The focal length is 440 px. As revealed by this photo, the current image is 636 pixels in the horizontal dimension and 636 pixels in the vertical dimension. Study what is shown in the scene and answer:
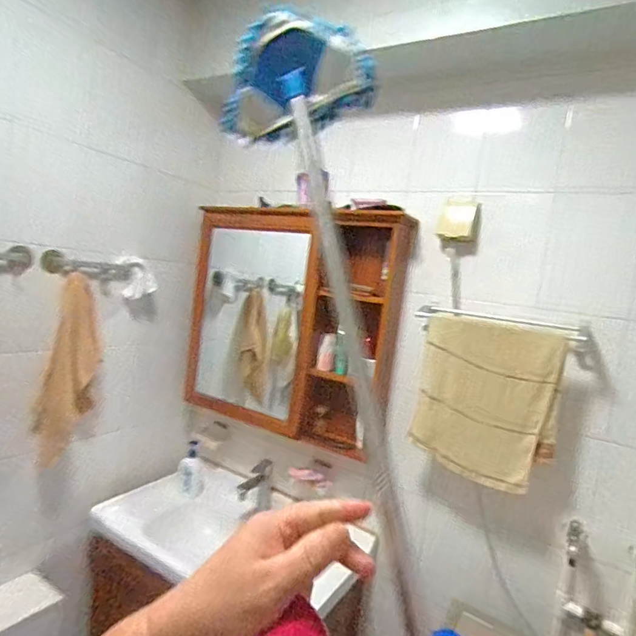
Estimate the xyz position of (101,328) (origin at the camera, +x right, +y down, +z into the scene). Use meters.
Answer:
(-0.779, 0.038, 1.568)

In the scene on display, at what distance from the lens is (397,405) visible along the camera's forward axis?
141.3 centimetres

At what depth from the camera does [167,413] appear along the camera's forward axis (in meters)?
1.808

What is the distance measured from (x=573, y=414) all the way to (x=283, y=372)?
1.668 metres

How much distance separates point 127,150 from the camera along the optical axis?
4.978 ft

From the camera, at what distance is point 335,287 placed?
4.915ft

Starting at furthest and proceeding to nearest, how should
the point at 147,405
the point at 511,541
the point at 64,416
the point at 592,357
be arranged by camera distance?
the point at 147,405 > the point at 64,416 > the point at 511,541 > the point at 592,357

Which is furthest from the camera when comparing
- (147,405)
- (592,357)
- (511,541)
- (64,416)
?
(147,405)

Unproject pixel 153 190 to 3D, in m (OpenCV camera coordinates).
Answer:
(-0.631, -0.489, 1.671)

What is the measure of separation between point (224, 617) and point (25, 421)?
140.7 cm

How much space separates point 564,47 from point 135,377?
1854mm

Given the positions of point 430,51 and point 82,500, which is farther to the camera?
point 82,500

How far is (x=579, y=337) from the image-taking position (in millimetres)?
1059

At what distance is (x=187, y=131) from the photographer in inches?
67.13

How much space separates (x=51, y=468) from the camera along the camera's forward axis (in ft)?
4.804

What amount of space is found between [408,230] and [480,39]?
1.965ft

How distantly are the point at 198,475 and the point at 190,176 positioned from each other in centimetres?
122.5

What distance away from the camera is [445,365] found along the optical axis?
3.969 feet

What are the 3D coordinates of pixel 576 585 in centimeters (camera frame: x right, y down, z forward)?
(69.5, 72.1, 117.5)

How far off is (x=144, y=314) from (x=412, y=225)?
1.083m

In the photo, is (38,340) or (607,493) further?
(38,340)

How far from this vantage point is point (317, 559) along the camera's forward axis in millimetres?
286

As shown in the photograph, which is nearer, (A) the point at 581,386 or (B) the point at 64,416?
(A) the point at 581,386
